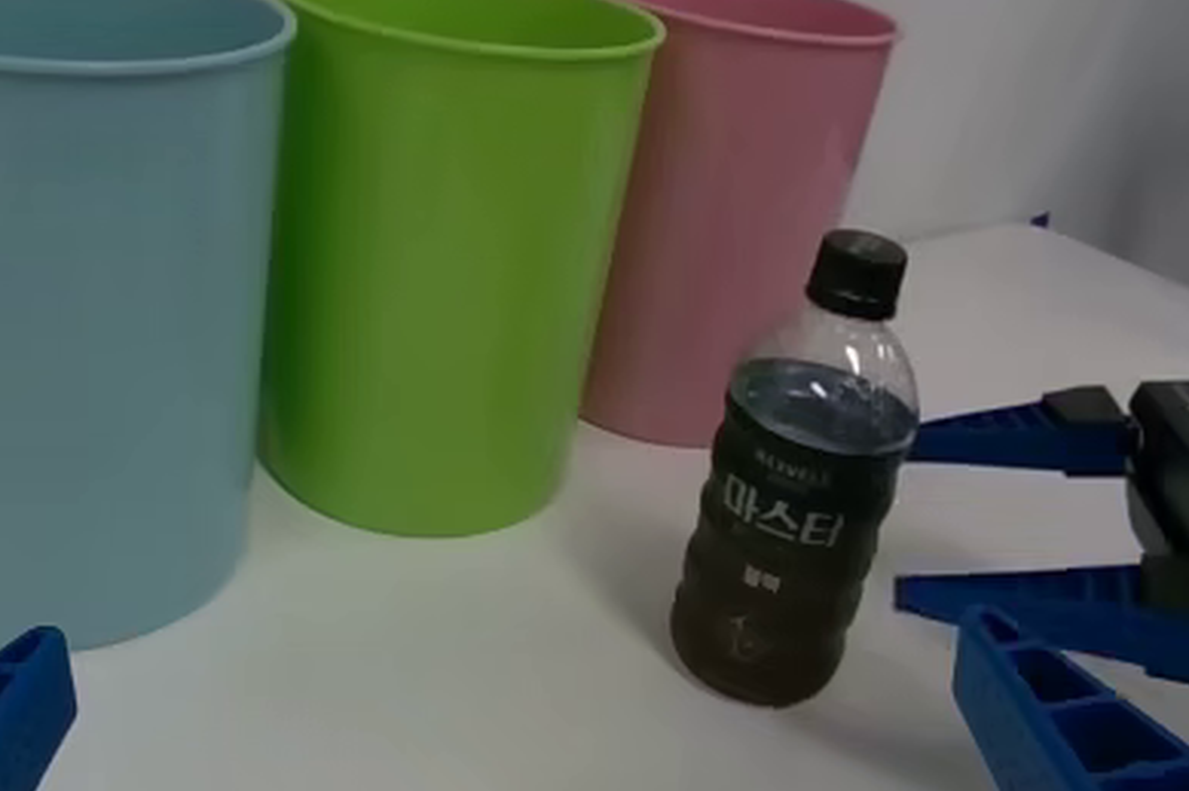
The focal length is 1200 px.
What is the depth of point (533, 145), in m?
0.447
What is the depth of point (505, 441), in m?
0.507
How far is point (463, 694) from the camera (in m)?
0.426
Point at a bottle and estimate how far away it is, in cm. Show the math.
Pixel: (805, 462)
Endpoints: (728, 694), (879, 236)
Span in pixels = sqrt((879 - 728)^2 + (694 - 236)^2) = 482 px
True span ≈ 17.5 cm
Distance = focal length * true span / span in pixels = 1200 * 17.5 / 482 = 43.6 cm
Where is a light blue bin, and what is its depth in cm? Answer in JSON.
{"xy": [41, 251], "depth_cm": 35.9}
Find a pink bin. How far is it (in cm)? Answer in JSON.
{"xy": [756, 120], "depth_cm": 54.6}
